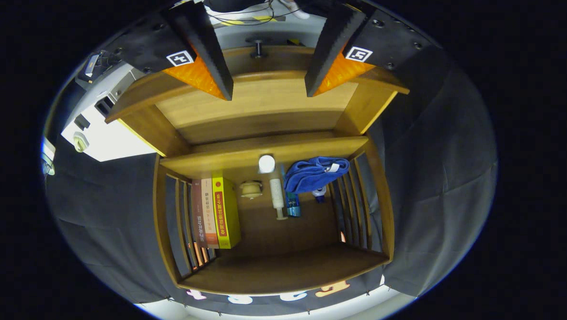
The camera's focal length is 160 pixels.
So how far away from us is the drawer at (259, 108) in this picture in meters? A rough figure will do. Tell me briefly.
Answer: Approximately 0.40 m.
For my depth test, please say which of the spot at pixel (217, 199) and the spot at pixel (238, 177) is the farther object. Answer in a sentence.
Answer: I think the spot at pixel (238, 177).
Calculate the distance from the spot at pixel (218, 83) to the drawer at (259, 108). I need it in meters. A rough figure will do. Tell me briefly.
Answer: 0.31 m or so.
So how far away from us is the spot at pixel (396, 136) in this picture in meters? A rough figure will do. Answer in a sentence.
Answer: It's roughly 0.77 m from the lens.
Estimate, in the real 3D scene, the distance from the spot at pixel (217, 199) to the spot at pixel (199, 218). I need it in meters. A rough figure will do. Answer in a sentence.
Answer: The distance is about 0.10 m.
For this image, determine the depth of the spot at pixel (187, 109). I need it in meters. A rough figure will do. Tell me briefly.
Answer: Maybe 0.33 m.
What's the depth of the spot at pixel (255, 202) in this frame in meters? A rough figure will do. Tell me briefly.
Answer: Approximately 0.62 m.
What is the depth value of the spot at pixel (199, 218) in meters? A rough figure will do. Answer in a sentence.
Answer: It's about 0.42 m away.
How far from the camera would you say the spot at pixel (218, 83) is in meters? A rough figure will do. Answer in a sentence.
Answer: The camera is 0.10 m from the spot at pixel (218, 83).
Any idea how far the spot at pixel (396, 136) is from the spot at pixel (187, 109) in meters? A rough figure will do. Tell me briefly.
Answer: About 1.04 m, straight-line.
